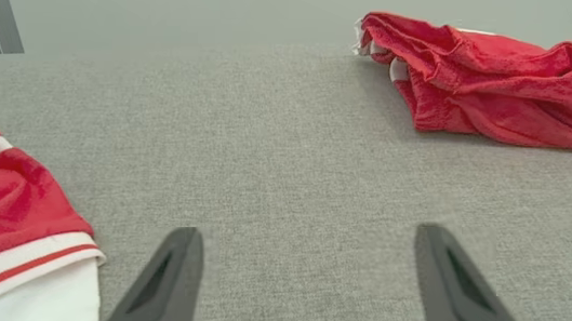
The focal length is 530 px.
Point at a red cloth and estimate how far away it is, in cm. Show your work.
Pixel: (511, 91)
Edges: (499, 140), (515, 40)
Span in the image = sqrt((515 - 499)^2 + (140 - 40)^2) = 101 px
Actual span: about 5.9 cm
Depth = focal length * actual span / span in the image = 530 * 5.9 / 101 = 31.0 cm
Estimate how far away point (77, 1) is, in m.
0.73
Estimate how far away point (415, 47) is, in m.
0.32
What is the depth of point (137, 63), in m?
0.41
